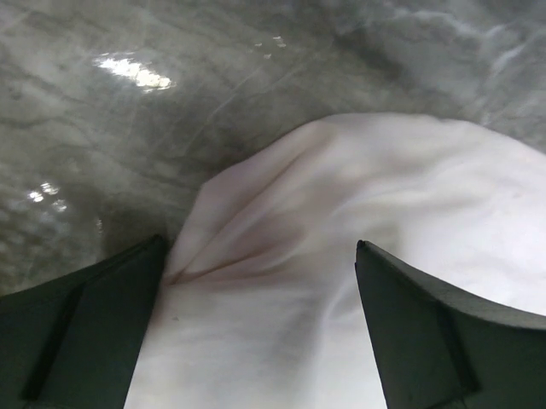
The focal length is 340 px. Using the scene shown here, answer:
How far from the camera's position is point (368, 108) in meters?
0.160

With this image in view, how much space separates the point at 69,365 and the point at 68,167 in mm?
84

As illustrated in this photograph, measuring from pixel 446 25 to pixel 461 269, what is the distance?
0.136 metres

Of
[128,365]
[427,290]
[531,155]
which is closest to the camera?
[427,290]

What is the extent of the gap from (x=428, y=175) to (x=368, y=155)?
3.9 cm

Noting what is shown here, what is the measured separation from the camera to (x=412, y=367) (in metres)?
0.088

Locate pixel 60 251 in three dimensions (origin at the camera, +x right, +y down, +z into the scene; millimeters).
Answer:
(-92, 20, 143)

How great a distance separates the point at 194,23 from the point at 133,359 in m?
0.131

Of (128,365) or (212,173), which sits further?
(212,173)

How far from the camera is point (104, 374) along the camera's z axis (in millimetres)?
99

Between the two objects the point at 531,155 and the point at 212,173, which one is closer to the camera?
the point at 212,173

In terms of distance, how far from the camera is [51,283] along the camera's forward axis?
3.62 inches

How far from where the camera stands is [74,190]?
0.453 ft

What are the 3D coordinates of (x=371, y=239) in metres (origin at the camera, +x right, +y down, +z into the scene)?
(0.054, 0.017, 0.180)

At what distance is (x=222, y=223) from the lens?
0.517 ft

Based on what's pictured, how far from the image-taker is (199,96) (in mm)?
140

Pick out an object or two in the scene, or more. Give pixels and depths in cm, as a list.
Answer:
- desk [341, 51]: 15.0 cm

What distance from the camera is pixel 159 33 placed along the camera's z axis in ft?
0.428
